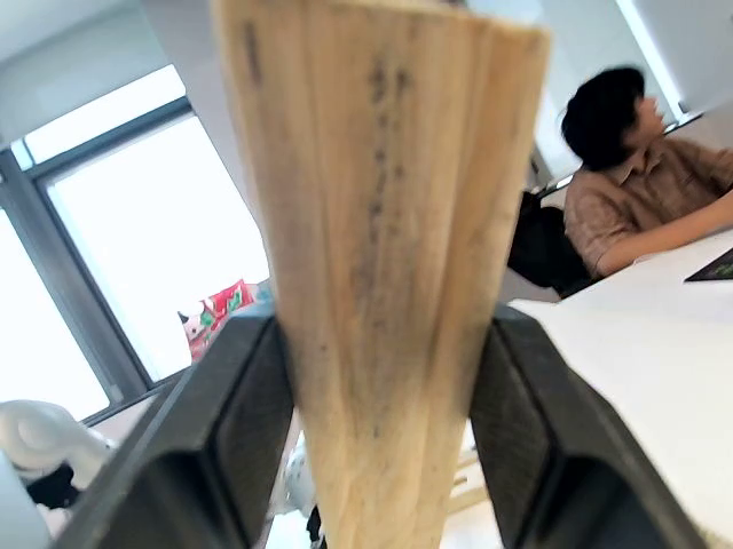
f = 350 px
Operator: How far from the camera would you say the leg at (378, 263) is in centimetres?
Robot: The camera is 6.3 centimetres from the leg at (378, 263).
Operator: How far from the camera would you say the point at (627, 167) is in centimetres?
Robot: The camera is 95.4 centimetres from the point at (627, 167).
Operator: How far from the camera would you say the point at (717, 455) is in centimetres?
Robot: The camera is 28.9 centimetres from the point at (717, 455).
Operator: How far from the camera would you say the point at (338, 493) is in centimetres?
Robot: The camera is 9.7 centimetres from the point at (338, 493).
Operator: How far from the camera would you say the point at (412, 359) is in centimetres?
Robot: The camera is 7.4 centimetres from the point at (412, 359).
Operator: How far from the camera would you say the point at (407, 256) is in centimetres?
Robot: The camera is 6.3 centimetres from the point at (407, 256).
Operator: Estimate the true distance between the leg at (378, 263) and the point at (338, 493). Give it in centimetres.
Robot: It's about 7.1 centimetres.
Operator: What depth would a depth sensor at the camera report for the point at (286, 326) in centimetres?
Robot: I'd estimate 7.0 centimetres.
